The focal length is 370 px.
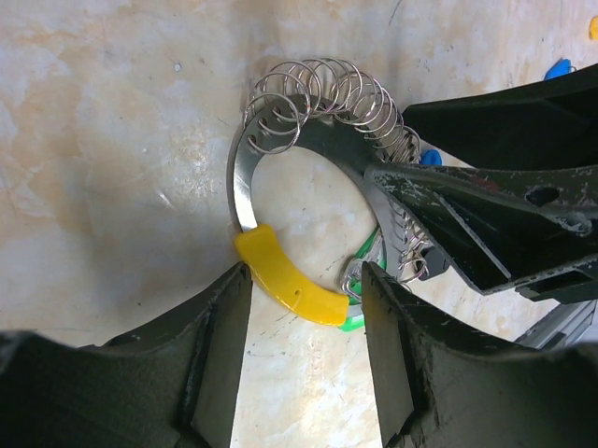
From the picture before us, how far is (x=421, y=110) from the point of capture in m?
0.182

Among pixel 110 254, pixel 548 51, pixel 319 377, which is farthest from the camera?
pixel 548 51

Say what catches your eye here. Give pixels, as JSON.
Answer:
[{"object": "green tag", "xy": [360, 322]}]

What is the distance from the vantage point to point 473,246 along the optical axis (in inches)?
6.66

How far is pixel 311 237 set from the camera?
17.4 cm

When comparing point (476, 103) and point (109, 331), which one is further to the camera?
point (476, 103)

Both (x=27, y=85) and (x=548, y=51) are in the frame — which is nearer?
(x=27, y=85)

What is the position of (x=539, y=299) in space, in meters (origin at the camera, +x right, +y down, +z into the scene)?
(0.103, 0.033, 0.158)

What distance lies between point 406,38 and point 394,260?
4.74 inches

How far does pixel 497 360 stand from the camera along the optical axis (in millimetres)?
44

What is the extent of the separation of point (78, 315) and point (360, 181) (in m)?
0.133

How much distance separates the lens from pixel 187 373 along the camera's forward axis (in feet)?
0.239

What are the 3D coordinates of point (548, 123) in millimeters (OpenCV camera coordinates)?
(103, -43, 152)

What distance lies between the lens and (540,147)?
0.163 meters

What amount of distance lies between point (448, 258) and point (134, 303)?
136mm

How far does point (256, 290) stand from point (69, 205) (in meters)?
0.079

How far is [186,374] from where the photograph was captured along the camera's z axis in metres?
0.072

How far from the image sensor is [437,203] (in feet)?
0.532
